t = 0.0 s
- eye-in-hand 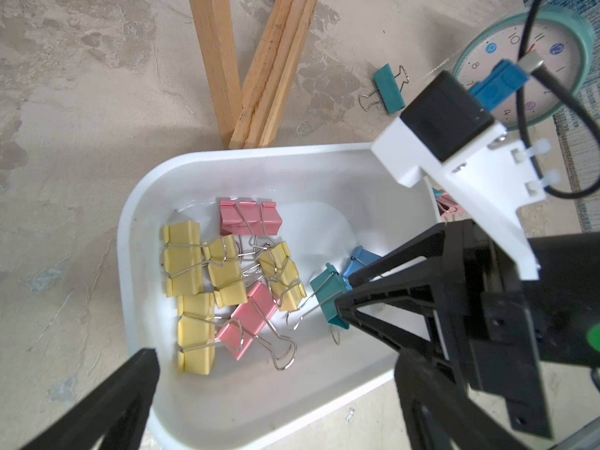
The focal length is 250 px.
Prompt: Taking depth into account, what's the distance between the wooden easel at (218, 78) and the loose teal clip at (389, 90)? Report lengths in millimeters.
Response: approximately 231 mm

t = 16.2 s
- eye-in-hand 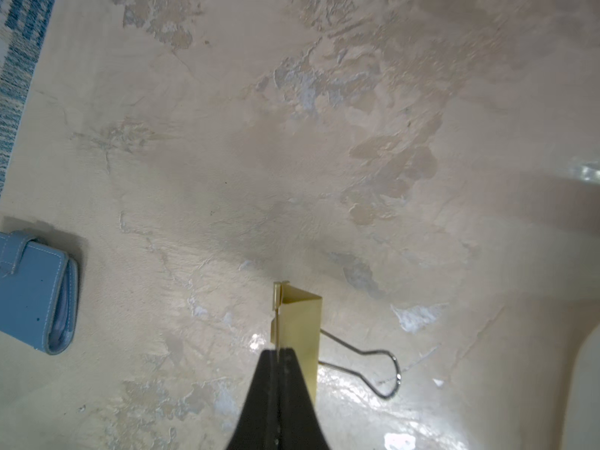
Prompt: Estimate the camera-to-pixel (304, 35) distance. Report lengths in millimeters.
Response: approximately 163 mm

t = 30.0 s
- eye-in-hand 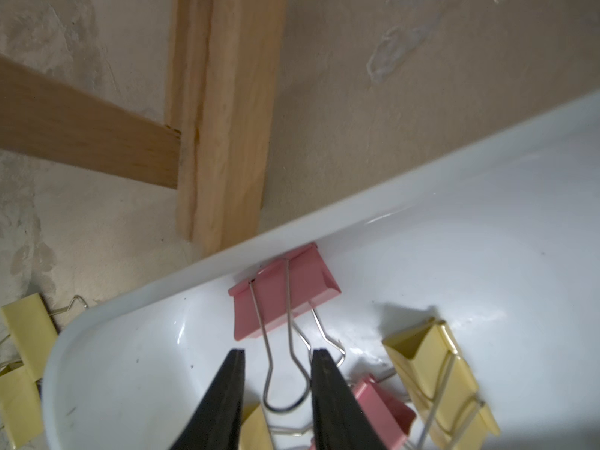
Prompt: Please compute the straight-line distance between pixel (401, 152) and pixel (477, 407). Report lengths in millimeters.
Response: approximately 104 mm

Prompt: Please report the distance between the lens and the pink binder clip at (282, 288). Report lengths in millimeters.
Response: approximately 116 mm

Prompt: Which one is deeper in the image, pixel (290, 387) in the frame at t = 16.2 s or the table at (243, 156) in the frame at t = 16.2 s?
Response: the table at (243, 156) in the frame at t = 16.2 s

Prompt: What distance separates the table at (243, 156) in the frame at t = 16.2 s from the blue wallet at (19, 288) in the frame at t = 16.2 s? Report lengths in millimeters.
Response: approximately 198 mm

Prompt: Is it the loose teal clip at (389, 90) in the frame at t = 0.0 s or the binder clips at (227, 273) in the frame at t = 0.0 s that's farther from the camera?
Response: the loose teal clip

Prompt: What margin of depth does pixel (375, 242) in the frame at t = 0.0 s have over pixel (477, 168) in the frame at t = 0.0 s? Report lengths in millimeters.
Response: approximately 154 mm

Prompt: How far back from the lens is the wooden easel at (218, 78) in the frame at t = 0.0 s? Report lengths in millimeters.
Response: approximately 148 mm

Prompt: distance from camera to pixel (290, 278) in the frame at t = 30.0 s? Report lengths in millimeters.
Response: approximately 116 mm

